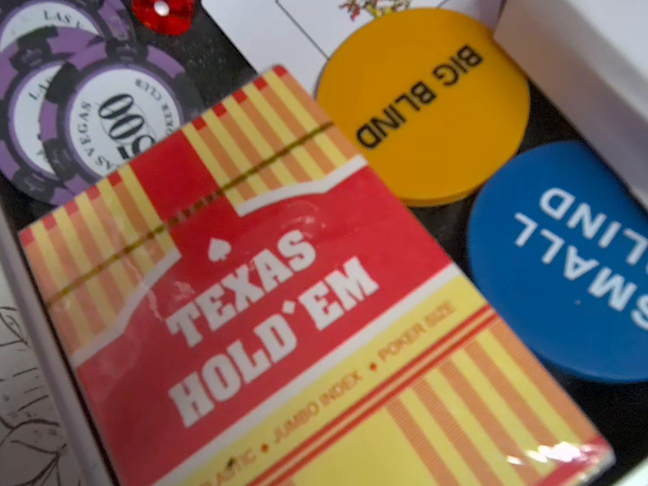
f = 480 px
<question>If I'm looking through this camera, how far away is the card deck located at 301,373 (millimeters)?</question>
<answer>About 78 millimeters from the camera.</answer>
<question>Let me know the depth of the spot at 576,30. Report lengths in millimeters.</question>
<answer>99 millimeters from the camera.</answer>
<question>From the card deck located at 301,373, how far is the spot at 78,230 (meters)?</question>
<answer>My estimate is 0.05 meters.</answer>
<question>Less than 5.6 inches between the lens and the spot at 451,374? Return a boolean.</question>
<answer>true</answer>
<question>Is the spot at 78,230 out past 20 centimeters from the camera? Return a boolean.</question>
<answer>false</answer>
